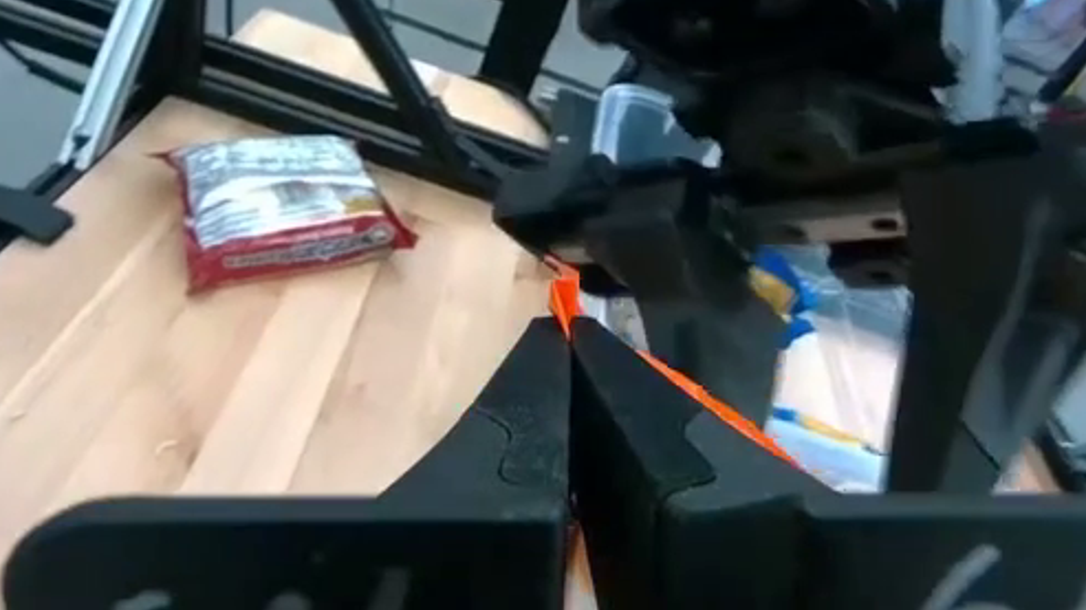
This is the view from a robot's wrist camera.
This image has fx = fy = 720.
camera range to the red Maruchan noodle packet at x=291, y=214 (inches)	17.3
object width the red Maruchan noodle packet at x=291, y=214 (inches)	4.7
